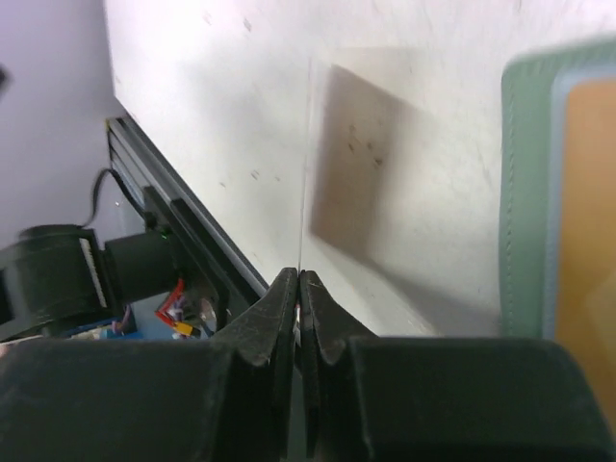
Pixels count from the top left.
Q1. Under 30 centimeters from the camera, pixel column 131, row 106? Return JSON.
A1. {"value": false}

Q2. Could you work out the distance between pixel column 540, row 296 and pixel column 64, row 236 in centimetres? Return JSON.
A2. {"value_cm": 33}

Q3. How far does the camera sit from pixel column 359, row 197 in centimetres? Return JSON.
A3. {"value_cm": 16}

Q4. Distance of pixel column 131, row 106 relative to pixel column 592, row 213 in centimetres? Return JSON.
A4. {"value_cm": 46}

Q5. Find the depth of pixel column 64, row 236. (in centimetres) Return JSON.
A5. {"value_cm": 31}

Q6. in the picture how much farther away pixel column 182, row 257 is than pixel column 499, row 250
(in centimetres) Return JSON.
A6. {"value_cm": 24}

